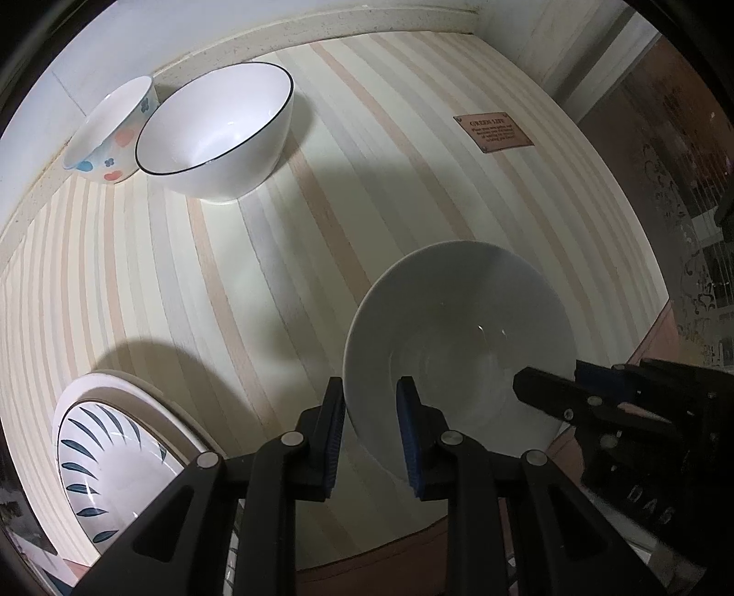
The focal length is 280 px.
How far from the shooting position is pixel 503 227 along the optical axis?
0.641ft

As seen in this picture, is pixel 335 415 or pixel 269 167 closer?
pixel 335 415

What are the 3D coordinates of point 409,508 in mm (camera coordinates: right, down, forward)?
(27, 129, 149)

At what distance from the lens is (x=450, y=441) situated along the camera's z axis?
0.072 m

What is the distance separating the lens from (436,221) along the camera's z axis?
0.191m

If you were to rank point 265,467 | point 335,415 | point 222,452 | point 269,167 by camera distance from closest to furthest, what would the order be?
point 265,467
point 335,415
point 222,452
point 269,167

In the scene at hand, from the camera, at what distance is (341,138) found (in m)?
0.203

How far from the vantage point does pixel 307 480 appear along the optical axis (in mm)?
63

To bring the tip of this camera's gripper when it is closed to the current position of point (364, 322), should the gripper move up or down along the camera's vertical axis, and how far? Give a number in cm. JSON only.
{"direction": "up", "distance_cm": 3.0}

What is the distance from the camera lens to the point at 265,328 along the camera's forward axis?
168mm

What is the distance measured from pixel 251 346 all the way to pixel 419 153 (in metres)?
0.196

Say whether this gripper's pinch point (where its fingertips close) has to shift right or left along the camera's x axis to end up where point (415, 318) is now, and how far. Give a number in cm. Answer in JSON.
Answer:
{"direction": "right", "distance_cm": 2.7}

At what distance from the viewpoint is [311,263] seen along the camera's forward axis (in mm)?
178

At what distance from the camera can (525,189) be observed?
20.7 centimetres

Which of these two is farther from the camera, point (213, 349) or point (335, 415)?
point (213, 349)

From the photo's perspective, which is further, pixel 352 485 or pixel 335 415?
pixel 352 485

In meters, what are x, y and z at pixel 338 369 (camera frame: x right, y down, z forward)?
(-0.018, 0.035, 0.166)

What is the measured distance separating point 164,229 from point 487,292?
24.0 cm

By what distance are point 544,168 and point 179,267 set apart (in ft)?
1.113

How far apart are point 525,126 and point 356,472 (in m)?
0.368

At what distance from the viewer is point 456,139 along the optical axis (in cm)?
21.2

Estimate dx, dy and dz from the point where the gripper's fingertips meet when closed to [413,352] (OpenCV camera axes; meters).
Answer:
(0.026, -0.011, 0.026)

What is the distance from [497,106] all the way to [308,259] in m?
0.281

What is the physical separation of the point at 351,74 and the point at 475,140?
0.155 metres

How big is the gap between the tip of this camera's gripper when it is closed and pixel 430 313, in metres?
0.057

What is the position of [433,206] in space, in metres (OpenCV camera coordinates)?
(0.048, -0.078, 0.194)

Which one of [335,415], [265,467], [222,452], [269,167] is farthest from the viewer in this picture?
[269,167]
